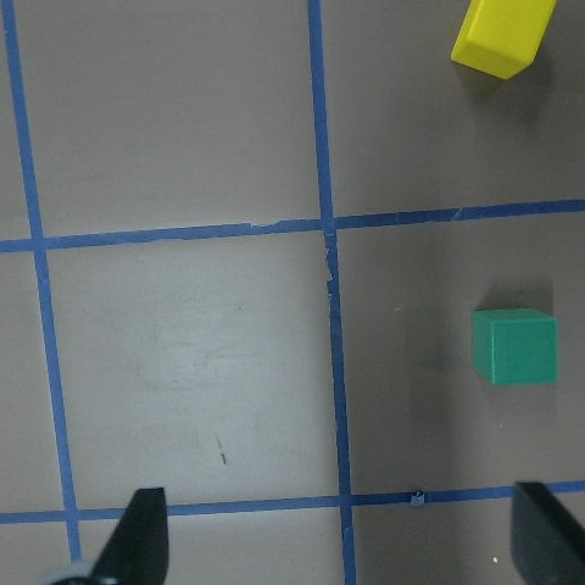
The block located at x=502, y=31, left of the hand or right of it?
To bring the tool in line with the block located at x=502, y=31, nudge it right.

Would you say the green cube is less than 50 cm from the gripper's fingertips?
yep

For the hand to aim right at the block located at x=502, y=31, up or down according to its camera?
In the camera picture, the vertical way to aim at the block located at x=502, y=31 is up.

